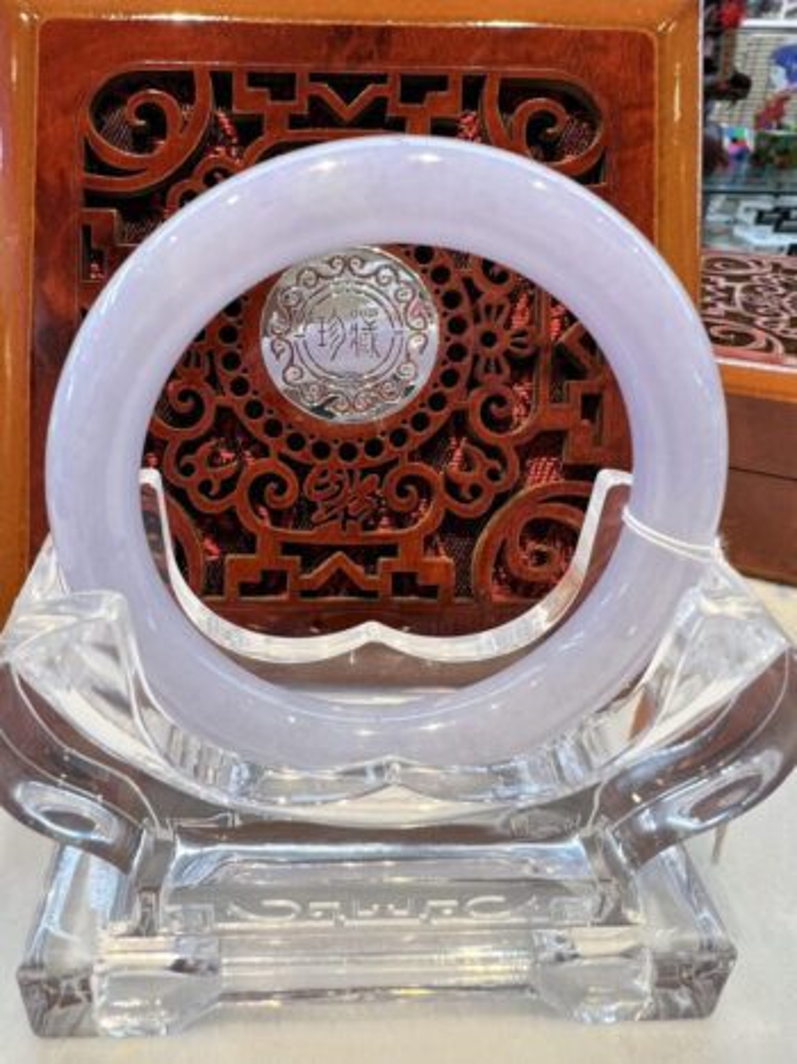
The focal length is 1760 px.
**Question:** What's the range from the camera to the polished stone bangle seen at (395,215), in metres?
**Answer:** 0.192 m.

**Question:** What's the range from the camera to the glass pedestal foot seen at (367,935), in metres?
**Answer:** 0.187 m.

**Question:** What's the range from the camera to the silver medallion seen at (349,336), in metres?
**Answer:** 0.229 m.

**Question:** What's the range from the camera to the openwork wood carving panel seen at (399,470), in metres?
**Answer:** 0.238 m.

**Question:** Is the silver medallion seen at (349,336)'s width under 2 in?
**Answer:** Yep.

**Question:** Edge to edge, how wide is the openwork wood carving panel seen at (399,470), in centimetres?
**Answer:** 8.3 cm.

